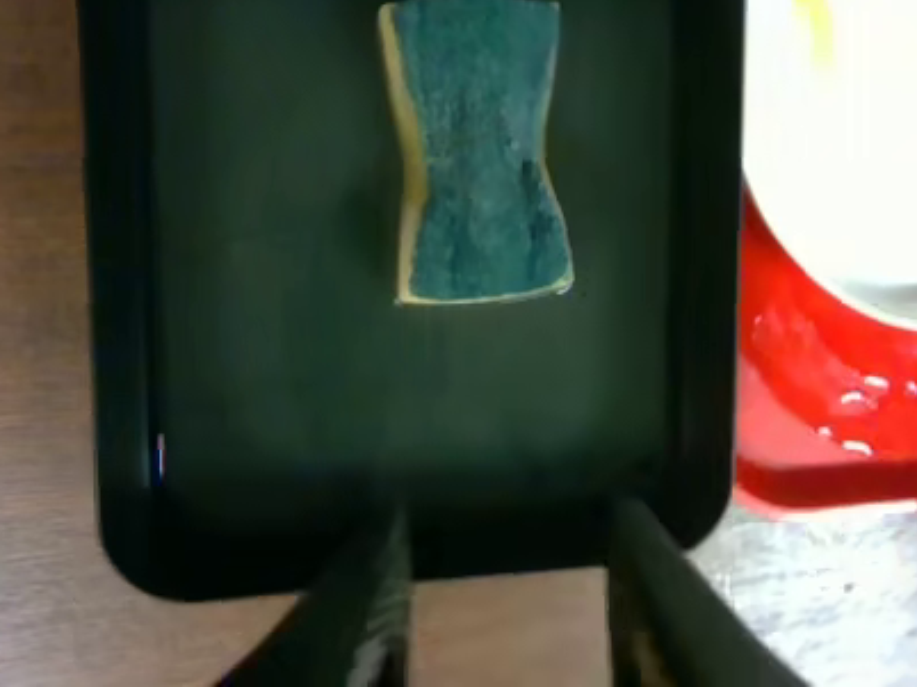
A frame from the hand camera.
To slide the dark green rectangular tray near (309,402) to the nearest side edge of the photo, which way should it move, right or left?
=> Left.
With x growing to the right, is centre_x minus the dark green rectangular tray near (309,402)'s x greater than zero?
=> Yes.
